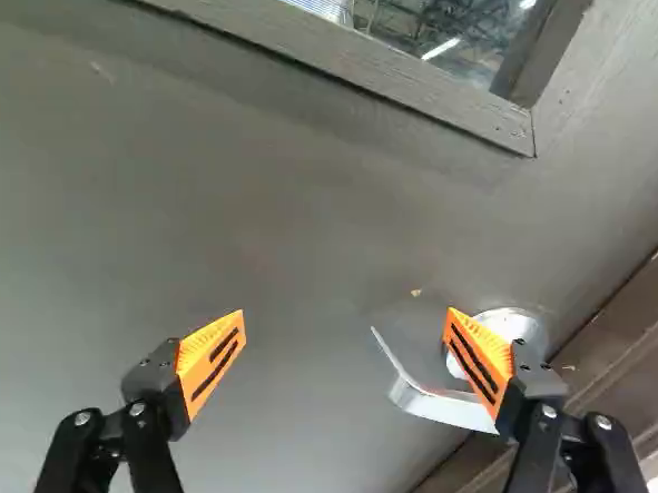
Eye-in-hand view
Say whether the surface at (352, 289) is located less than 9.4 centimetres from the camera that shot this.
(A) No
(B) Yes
A
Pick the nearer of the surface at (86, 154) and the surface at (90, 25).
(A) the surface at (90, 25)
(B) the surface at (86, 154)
A
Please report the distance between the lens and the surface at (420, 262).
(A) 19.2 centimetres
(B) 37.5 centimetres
A
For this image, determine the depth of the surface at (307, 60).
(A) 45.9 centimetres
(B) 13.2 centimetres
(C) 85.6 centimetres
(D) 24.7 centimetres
B
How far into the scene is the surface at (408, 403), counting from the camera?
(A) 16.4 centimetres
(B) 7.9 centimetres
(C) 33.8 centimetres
A
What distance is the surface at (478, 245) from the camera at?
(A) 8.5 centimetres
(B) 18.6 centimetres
B
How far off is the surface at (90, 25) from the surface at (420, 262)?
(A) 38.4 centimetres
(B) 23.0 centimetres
B
